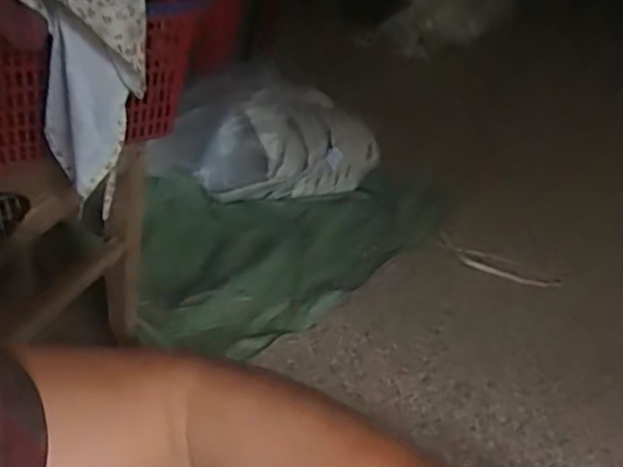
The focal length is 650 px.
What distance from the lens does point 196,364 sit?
0.300 m

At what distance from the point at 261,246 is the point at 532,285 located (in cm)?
55.8

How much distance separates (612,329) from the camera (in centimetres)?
126.2

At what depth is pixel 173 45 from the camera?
2.169ft

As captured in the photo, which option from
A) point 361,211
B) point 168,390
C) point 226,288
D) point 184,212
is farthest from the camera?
point 361,211

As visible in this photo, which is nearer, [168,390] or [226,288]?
[168,390]

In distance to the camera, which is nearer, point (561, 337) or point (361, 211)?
point (561, 337)

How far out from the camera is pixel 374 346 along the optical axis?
1109 mm

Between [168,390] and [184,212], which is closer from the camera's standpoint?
[168,390]

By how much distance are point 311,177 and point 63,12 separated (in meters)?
0.908

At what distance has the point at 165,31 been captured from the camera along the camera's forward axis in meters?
0.618

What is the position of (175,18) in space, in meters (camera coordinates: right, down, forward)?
(-0.126, -0.200, 0.601)

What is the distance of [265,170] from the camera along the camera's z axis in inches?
51.34

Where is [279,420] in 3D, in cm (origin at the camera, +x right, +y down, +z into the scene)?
(-1.4, 8.1, 28.1)

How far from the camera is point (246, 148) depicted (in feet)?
4.135

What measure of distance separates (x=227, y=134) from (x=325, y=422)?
39.73 inches

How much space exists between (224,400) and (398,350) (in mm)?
859

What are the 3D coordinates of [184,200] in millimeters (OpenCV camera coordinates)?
(-248, -64, 1263)

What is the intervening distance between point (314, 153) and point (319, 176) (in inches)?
2.53

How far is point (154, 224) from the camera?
1.214m

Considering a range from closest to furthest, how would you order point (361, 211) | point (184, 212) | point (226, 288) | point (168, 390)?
point (168, 390), point (226, 288), point (184, 212), point (361, 211)

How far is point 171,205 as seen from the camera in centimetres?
124.6

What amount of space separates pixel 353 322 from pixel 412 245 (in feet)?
1.012
